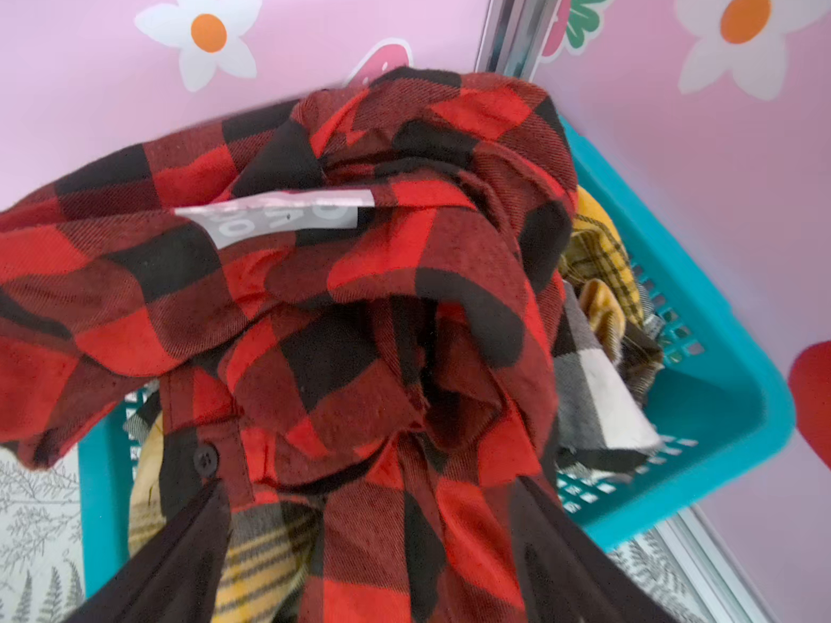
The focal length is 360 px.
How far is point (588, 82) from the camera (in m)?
0.244
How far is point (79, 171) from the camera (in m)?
0.179
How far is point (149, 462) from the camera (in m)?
0.177
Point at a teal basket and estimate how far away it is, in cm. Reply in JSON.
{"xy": [721, 406], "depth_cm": 19.8}
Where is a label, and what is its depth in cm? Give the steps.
Location: (237, 219)
Edge pixels: (202, 227), (373, 200)
Span in the image = sqrt((373 - 202)^2 + (227 - 200)^2) = 173 px
Physical span: about 6.8 cm
Depth = focal length * physical span / span in the image = 360 * 6.8 / 173 = 14.2 cm
